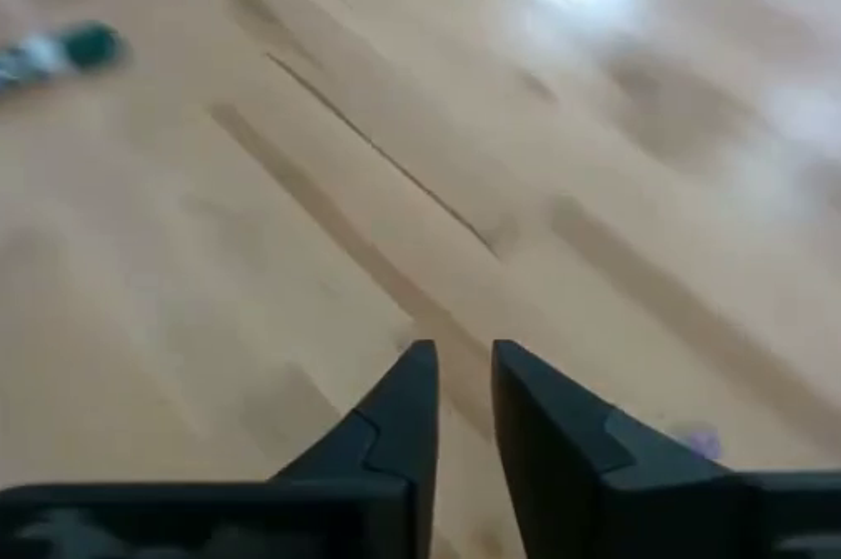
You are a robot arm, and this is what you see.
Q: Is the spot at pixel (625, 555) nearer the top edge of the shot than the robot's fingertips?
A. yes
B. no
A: B.
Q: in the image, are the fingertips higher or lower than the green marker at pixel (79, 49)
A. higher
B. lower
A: B.
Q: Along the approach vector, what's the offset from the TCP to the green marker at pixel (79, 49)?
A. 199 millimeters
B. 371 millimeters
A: A.
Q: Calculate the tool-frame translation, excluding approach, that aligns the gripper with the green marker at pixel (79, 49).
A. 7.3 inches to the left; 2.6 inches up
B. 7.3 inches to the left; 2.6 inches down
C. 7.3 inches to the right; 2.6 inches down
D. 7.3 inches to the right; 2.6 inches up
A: A.
